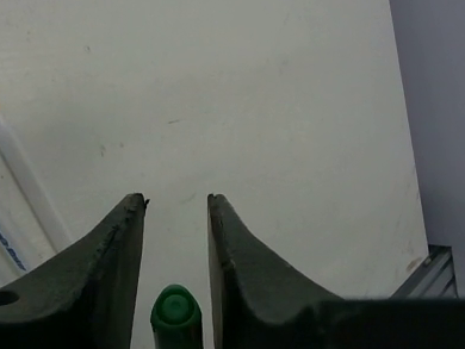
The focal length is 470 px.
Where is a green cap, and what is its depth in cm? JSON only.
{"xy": [177, 313], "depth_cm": 11.7}
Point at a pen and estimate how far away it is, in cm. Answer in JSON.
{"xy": [57, 229], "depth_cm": 27.3}
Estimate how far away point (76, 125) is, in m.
0.288
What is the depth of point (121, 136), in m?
0.310
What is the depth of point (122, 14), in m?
0.316
